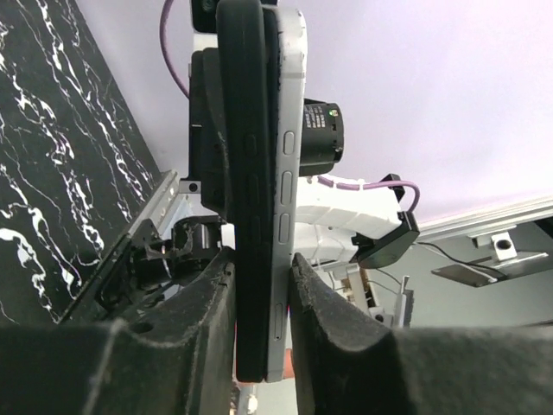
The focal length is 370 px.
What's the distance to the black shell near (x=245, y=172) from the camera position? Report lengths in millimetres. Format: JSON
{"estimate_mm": 111}
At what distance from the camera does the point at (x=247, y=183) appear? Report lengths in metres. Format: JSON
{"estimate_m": 0.113}
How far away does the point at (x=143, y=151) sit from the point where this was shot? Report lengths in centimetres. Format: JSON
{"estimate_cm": 69.5}
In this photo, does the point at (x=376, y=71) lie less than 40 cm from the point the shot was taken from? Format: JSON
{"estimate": false}
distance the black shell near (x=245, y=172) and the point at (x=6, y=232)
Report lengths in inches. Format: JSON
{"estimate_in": 14.1}
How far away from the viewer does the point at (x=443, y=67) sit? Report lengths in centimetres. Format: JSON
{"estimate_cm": 67.8}
